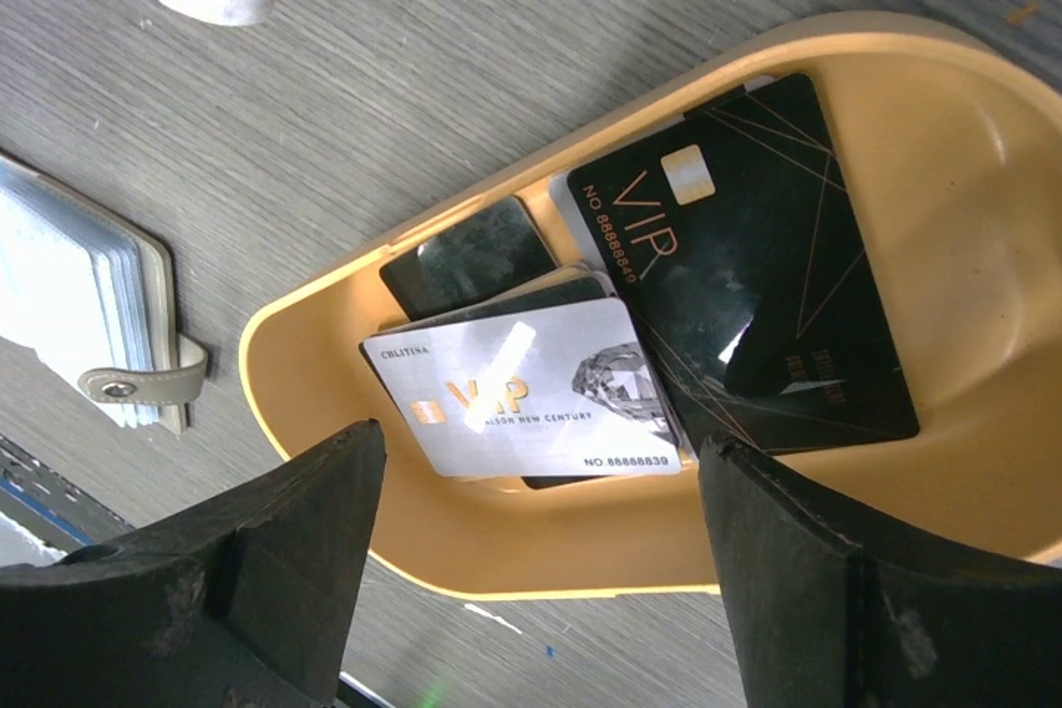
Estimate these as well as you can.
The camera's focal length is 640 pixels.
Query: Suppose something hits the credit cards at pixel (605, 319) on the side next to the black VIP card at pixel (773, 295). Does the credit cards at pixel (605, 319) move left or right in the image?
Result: left
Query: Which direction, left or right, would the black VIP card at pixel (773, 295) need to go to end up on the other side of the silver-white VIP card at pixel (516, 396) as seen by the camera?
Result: left
